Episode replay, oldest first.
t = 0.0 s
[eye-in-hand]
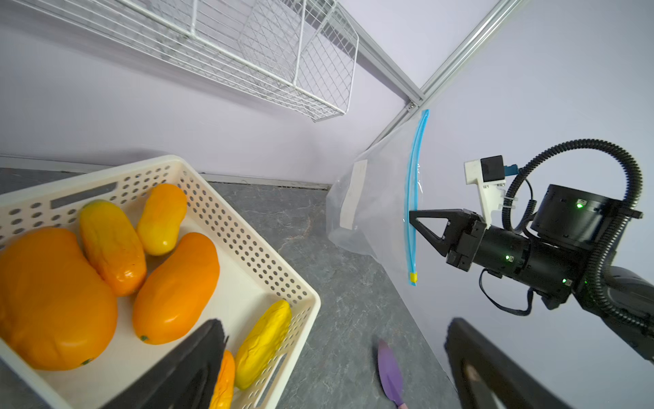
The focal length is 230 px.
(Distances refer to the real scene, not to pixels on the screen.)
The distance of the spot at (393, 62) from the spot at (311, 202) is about 40.5cm.
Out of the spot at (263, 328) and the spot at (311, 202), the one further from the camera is the spot at (311, 202).
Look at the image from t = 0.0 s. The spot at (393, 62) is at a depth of 53.2cm.
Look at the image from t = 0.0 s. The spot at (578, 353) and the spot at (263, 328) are 67.0cm apart.
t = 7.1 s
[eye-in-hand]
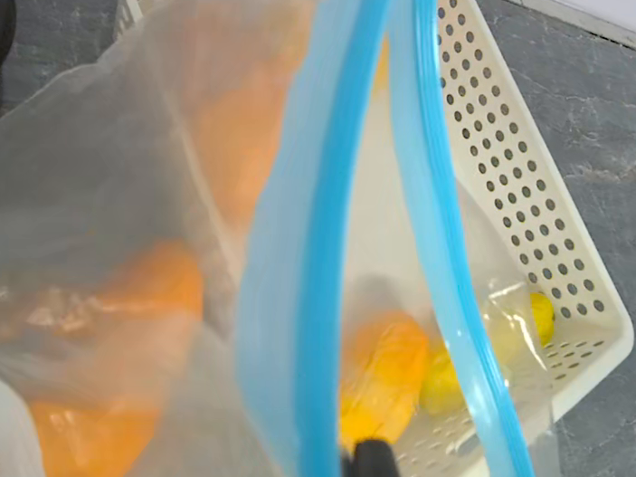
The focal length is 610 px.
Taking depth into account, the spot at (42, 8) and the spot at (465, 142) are 33.0cm apart.
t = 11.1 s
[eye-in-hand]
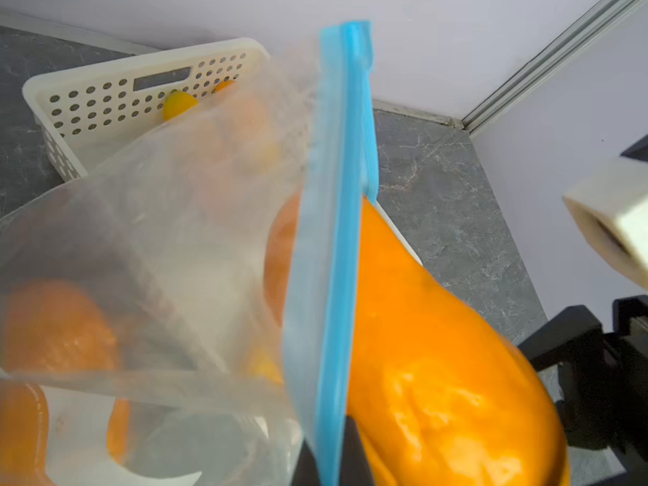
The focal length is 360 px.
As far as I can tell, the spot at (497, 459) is 11.1cm from the camera.
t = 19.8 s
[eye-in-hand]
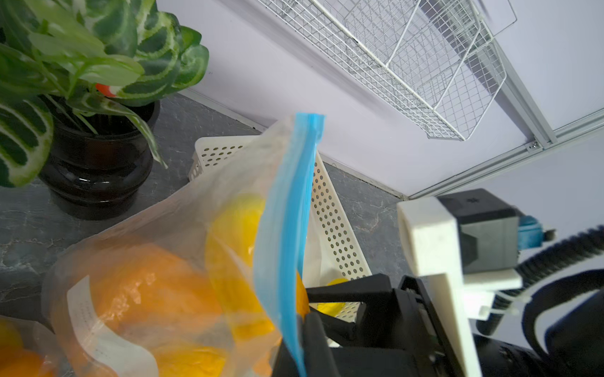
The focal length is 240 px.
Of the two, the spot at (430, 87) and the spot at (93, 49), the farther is the spot at (430, 87).
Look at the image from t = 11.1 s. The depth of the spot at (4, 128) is 33.4cm.
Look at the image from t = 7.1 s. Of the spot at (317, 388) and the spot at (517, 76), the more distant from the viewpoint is the spot at (517, 76).
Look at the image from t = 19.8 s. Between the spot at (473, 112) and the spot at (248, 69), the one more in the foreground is the spot at (248, 69).
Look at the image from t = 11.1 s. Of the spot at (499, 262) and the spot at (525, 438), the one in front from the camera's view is the spot at (525, 438).
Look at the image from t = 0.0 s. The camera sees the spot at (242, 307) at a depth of 38.3cm.
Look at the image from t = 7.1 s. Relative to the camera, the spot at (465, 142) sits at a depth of 49.7cm.
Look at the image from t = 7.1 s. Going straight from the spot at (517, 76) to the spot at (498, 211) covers 15.1cm.
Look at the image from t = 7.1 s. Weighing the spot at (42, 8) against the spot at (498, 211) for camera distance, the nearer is the spot at (42, 8).
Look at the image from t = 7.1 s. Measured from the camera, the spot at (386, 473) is 9.1cm away.
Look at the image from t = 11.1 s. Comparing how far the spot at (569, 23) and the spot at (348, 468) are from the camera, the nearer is the spot at (348, 468).
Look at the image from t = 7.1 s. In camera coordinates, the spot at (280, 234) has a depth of 7.8cm.
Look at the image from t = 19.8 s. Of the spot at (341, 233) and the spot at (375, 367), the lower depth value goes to the spot at (375, 367).
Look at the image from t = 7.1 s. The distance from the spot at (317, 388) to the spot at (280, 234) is 1.8cm.
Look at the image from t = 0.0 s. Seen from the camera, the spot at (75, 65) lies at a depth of 29.3cm.
